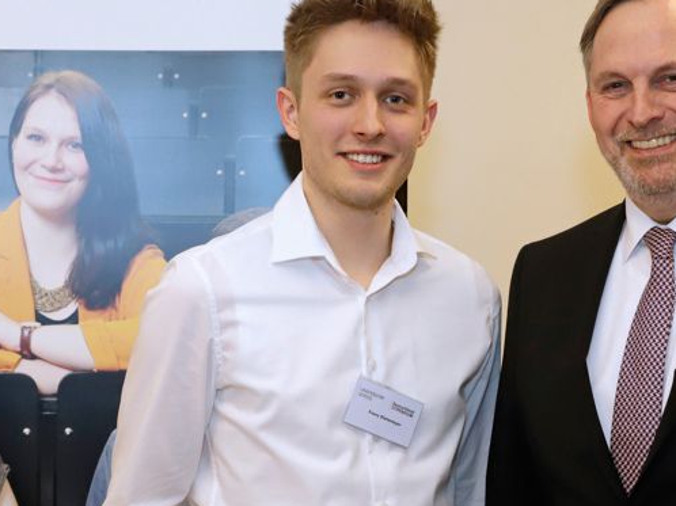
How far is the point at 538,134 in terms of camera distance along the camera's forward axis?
11.7ft

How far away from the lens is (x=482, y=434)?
1.89m

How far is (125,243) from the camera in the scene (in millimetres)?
2499

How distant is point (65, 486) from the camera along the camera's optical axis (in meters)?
2.48

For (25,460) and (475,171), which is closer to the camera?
(25,460)

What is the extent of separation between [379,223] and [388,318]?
15cm

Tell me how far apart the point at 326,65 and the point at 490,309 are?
477 mm

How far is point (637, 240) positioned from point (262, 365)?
59 centimetres

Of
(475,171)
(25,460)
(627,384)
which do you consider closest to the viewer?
(627,384)

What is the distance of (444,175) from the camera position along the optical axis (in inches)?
139

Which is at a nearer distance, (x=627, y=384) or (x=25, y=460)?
(x=627, y=384)

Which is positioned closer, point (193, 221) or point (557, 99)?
point (193, 221)

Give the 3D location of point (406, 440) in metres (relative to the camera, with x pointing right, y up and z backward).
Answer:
(0.10, -0.27, -1.65)

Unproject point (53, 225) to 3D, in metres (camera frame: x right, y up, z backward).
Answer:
(-0.62, 0.06, -2.49)

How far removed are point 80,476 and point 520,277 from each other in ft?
3.80

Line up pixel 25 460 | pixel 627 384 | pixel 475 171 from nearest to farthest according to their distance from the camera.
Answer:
pixel 627 384 < pixel 25 460 < pixel 475 171

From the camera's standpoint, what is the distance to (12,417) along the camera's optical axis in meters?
2.47

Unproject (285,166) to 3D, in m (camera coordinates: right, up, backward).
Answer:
(-0.12, 0.19, -2.56)

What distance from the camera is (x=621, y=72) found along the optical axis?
1.72 meters

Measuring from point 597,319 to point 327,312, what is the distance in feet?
1.32

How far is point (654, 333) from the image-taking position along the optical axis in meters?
1.60

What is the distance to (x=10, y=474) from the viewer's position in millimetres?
2477

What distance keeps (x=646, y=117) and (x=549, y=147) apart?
1927mm
